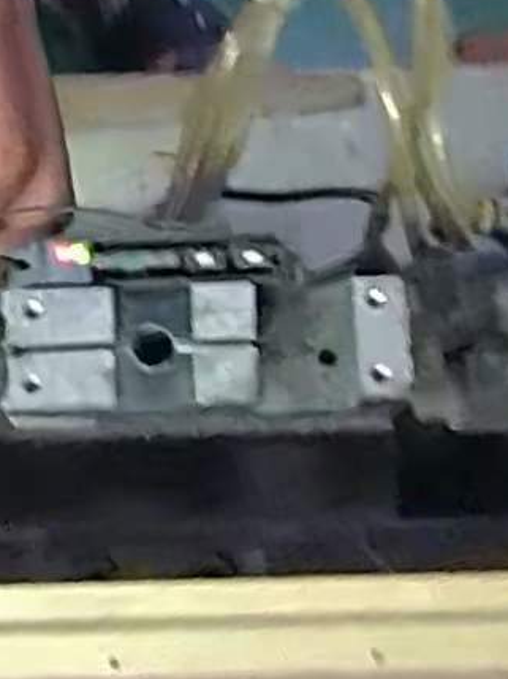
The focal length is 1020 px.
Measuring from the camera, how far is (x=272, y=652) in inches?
6.66

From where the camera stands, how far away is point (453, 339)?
22.3 cm

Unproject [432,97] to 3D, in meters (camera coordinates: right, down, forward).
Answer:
(0.038, -0.052, 0.222)

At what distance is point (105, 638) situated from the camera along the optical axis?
0.554 feet

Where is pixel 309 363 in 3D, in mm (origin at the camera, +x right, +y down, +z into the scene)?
(11, 5, 216)

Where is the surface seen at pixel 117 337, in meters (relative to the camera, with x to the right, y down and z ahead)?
(-0.027, 0.000, 0.201)

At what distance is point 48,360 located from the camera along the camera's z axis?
0.650 feet

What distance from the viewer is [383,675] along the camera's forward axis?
16.9cm

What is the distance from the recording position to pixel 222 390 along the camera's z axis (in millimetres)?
198

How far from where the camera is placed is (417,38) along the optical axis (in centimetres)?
22.4

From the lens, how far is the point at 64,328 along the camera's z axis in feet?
0.657

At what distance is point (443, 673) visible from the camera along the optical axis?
17.0 centimetres

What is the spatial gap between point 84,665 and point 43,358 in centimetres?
6.0
